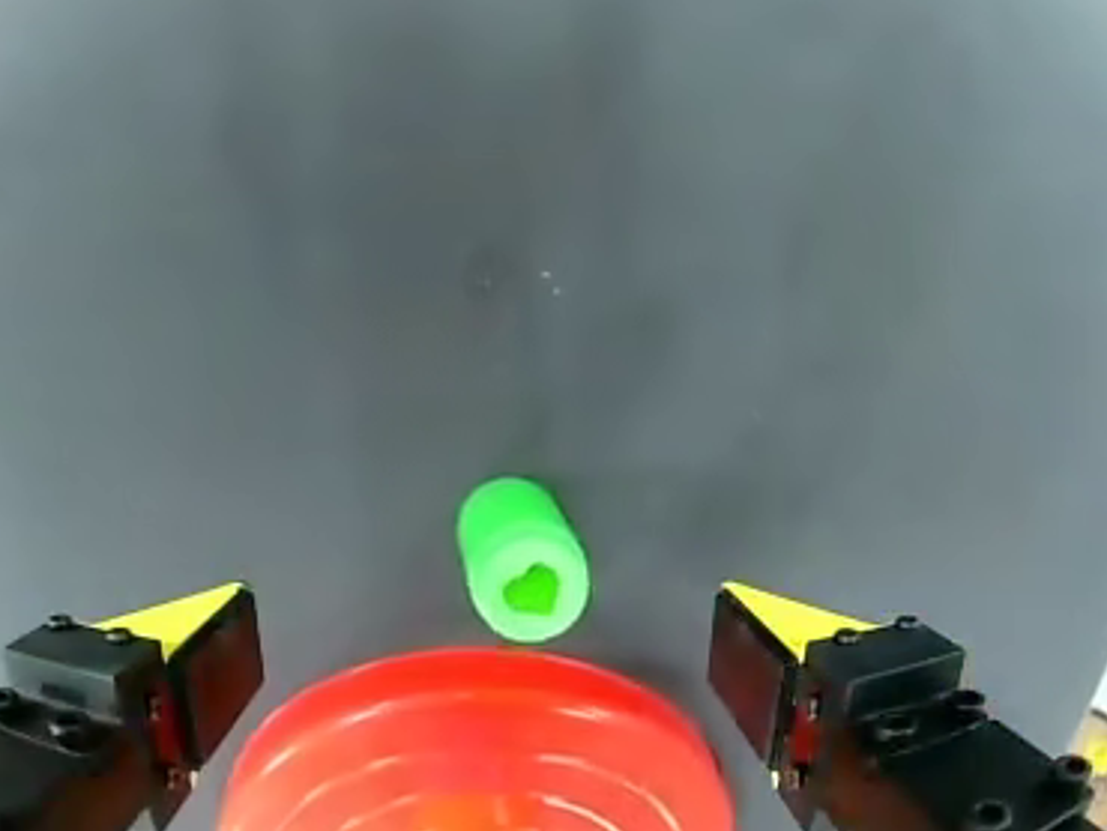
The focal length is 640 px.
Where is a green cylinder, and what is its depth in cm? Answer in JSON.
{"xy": [522, 557], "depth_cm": 11.6}
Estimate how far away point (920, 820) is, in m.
0.040
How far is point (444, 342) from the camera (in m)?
0.168
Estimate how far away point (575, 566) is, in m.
0.117
